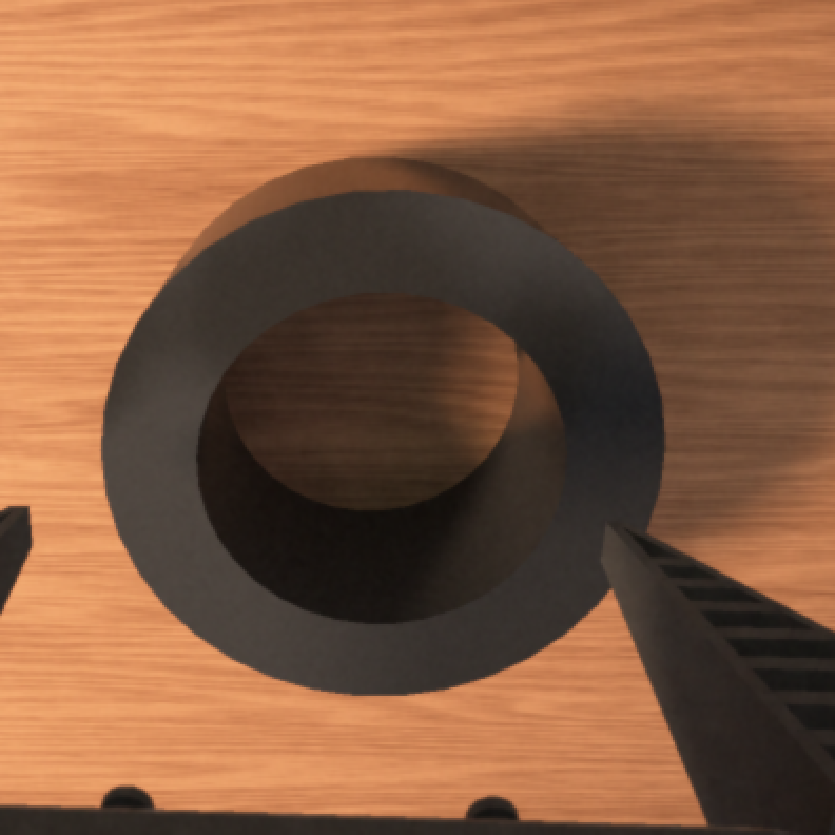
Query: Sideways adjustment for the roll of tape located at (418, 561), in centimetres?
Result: right by 2.4 cm
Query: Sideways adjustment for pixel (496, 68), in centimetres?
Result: right by 4.0 cm
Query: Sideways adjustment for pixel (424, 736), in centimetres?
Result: right by 3.2 cm
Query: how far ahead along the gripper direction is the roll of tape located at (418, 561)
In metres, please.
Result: 0.044 m
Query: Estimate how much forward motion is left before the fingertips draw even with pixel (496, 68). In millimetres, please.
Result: 69 mm
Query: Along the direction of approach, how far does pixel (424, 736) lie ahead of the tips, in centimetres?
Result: 7.1 cm
